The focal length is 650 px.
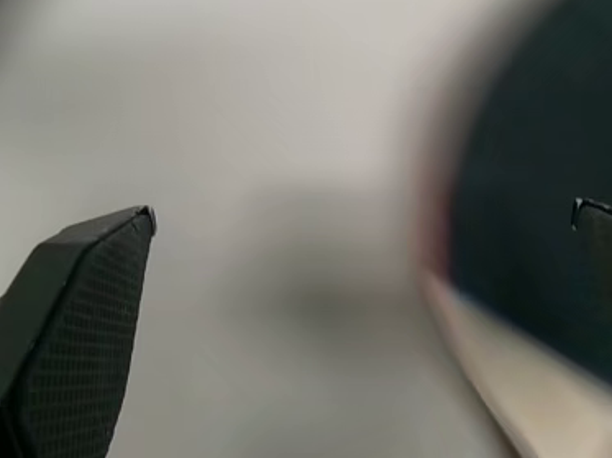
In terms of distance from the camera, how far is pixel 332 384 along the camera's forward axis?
0.444ft

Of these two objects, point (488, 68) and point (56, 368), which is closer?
point (56, 368)

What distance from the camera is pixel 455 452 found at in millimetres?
134

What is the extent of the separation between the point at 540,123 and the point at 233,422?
98 millimetres

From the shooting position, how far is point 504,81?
16.0 cm

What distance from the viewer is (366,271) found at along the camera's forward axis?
145 mm

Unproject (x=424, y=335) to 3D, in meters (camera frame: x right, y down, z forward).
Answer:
(0.025, 0.023, 0.141)

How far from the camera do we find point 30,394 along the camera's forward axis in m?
0.064

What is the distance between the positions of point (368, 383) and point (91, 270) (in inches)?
2.96

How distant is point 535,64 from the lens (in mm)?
161

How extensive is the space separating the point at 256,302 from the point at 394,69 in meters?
0.069

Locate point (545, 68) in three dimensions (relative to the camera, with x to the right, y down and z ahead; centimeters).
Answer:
(6.1, -4.1, 16.1)

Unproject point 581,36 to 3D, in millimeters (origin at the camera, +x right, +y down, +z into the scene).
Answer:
(72, -50, 165)

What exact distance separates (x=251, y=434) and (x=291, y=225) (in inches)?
1.78

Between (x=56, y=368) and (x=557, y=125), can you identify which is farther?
(x=557, y=125)

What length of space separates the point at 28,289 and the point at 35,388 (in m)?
0.013

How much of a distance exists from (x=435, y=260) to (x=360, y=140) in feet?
0.111

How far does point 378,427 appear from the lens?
5.27 inches

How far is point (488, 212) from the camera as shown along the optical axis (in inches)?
5.86

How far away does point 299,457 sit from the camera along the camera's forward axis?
12.8cm
